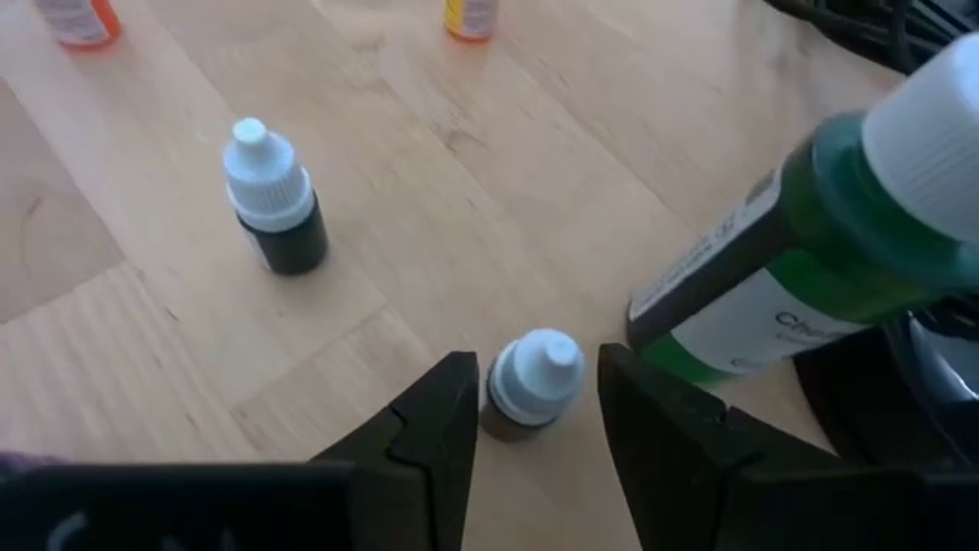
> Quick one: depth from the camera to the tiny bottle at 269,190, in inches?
4.0 in
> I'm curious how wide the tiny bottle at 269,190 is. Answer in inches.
0.7 in
